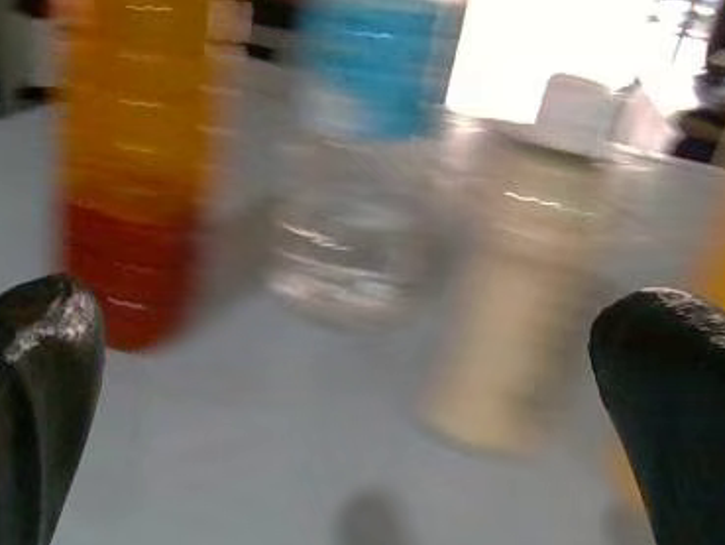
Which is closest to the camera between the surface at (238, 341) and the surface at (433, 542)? The surface at (433, 542).
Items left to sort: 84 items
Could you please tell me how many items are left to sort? There are 84 items left to sort.
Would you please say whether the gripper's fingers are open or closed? The gripper's fingers are open, with a wide gap between them.
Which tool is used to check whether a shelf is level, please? A spirit level
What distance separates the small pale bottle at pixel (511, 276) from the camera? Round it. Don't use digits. Ten inches.
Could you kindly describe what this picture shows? A blurry view between two dark gripper fingers shows several bottle-like containers on a pale grey surface, with a bright area behind them.
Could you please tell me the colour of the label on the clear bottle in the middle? The label on the clear bottle is blue.
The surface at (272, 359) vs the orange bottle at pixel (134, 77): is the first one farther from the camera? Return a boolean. True
